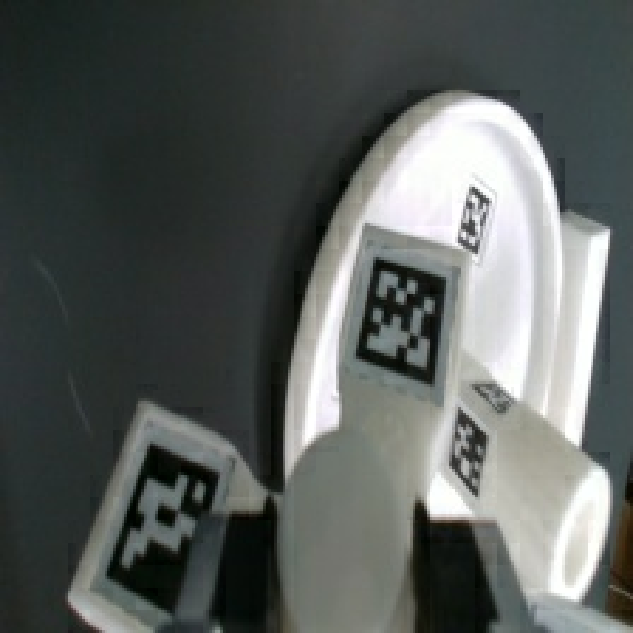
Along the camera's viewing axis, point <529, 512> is 8 in out.
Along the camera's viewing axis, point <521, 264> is 11 in out.
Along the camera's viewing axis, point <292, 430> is 9 in out.
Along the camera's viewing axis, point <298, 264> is 9 in out.
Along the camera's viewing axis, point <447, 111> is 9 in out.
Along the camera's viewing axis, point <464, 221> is 10 in out.
